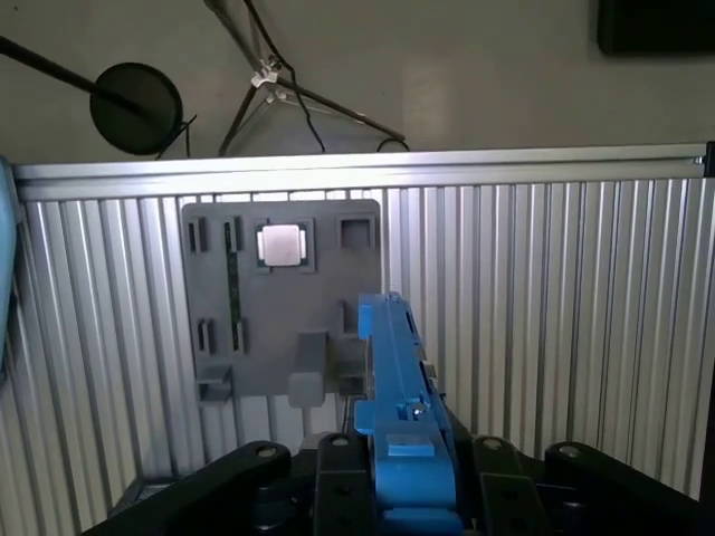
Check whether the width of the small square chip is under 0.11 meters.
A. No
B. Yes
B
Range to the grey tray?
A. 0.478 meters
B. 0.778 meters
A
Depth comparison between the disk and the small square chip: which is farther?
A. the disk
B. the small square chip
B
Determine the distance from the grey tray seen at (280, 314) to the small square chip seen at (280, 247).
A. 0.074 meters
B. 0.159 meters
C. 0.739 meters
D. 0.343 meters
A
